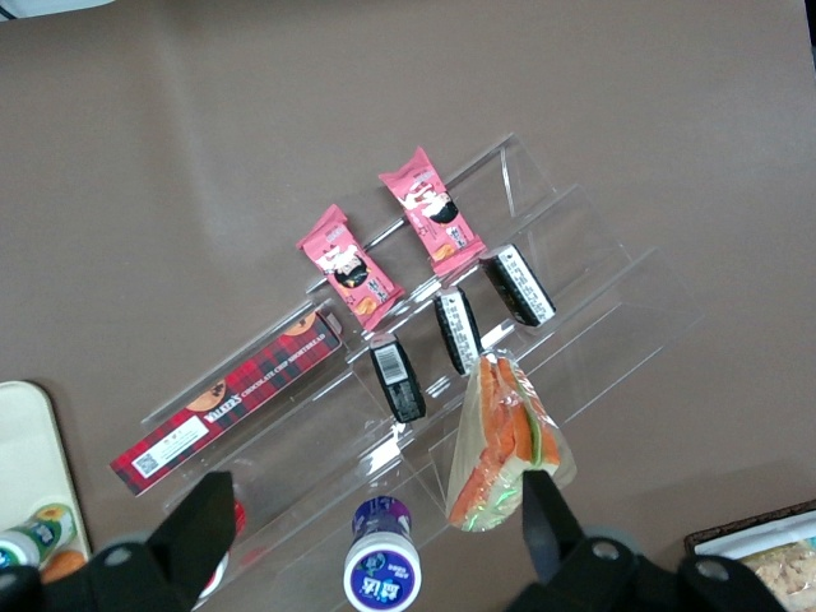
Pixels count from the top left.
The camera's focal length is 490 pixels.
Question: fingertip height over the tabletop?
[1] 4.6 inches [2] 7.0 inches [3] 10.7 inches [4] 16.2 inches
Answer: 4

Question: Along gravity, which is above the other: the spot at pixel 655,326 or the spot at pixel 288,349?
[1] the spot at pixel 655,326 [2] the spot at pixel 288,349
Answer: 2

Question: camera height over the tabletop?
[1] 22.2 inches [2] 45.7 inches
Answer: 1

